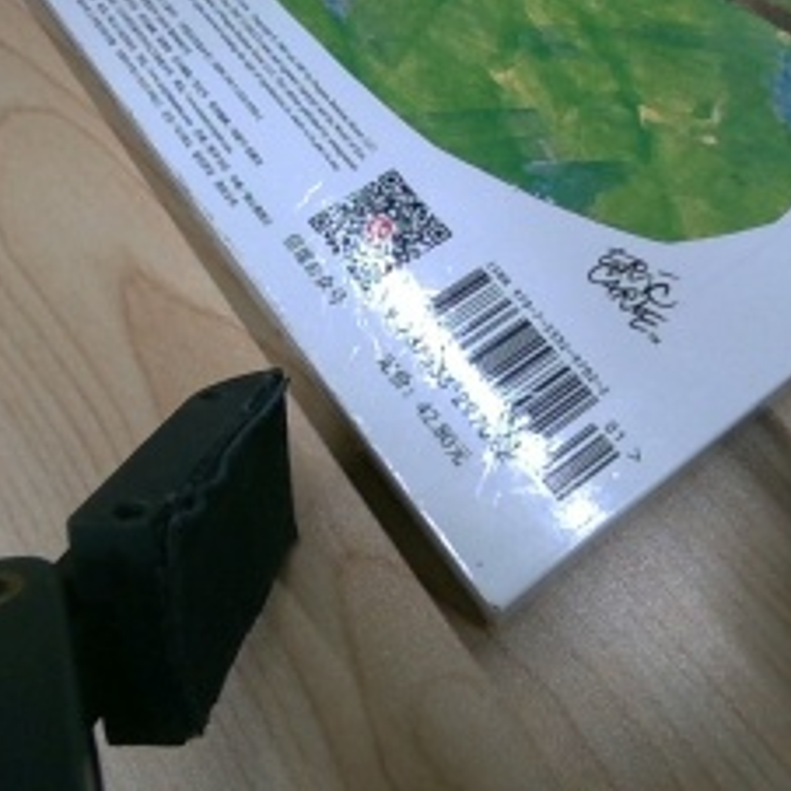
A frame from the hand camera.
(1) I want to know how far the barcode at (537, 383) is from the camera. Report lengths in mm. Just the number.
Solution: 87
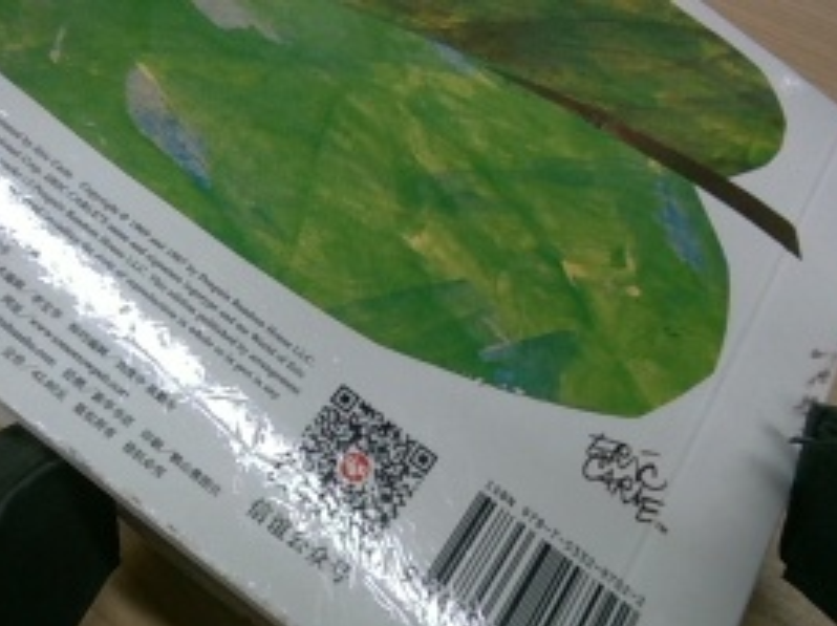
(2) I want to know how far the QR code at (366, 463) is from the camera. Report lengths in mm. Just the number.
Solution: 77
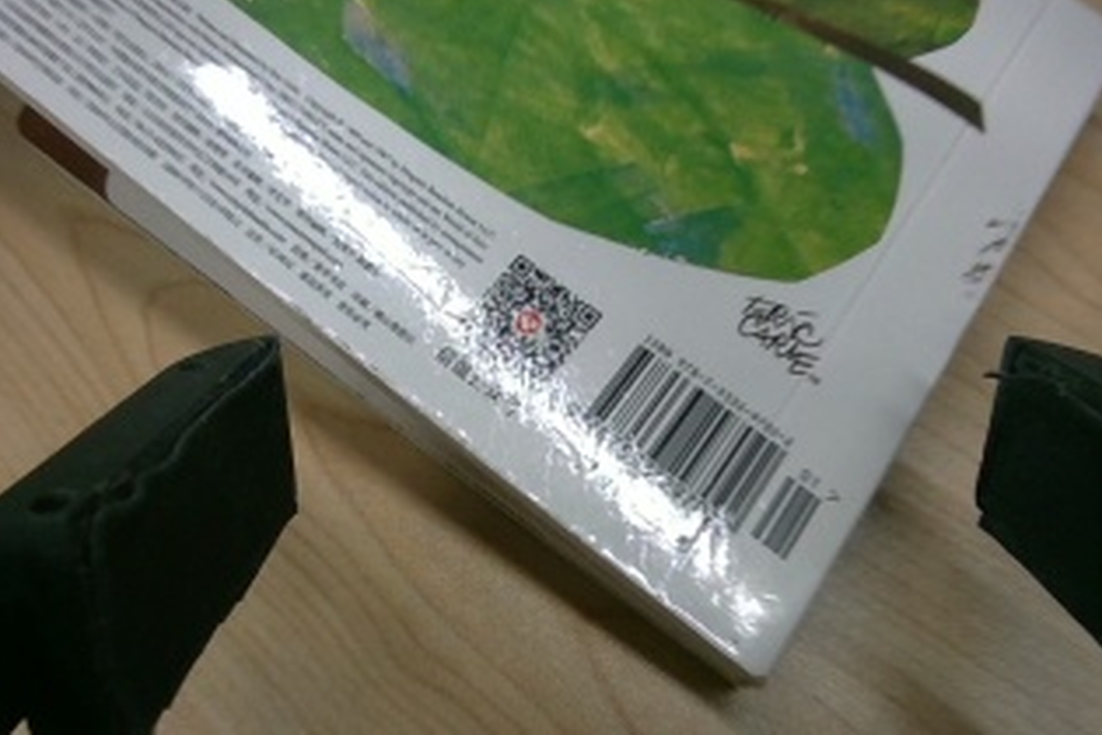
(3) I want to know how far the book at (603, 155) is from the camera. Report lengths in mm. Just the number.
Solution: 112
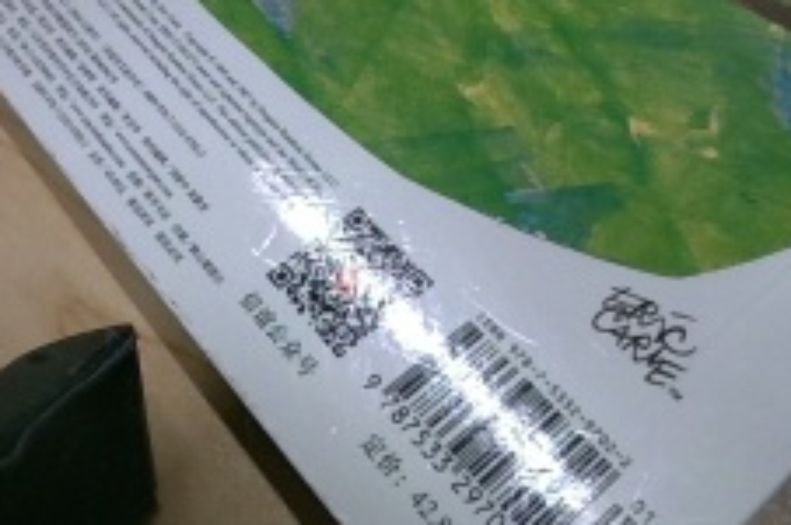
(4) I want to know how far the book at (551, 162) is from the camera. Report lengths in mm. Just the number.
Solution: 91
